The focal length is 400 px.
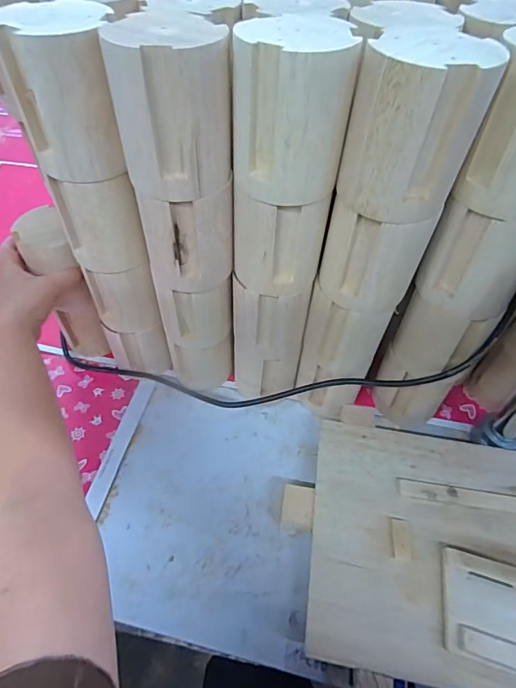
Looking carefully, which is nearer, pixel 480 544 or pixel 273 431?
pixel 480 544

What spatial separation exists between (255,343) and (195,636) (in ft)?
0.875

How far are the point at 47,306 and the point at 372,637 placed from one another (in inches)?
16.24

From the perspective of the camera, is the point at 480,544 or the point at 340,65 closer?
the point at 340,65

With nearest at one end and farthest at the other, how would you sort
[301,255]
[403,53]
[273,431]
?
[403,53] < [301,255] < [273,431]

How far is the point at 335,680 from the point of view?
1.221 feet

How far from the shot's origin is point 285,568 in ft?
1.372

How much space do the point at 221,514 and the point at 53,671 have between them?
0.266 meters

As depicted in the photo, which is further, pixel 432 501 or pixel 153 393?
pixel 153 393

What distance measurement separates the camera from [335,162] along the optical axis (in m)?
0.278

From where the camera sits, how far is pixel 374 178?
0.841 ft

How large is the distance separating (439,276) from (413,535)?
0.812 ft

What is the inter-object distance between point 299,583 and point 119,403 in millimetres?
284

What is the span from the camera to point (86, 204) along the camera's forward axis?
31.4 cm

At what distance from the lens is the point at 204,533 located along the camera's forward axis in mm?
435

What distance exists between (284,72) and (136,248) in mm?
205

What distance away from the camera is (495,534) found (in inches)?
16.36

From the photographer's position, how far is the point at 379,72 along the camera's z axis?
215 mm

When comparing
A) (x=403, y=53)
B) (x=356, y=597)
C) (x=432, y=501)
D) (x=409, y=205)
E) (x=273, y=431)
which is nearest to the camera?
(x=403, y=53)

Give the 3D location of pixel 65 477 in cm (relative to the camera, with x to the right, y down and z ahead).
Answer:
(-13.2, 8.9, 28.3)

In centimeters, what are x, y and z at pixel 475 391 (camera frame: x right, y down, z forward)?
(28.0, 5.8, 53.5)

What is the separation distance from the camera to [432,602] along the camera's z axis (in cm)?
38.1

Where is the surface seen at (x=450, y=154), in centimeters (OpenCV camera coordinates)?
(12.3, -12.2, 24.9)
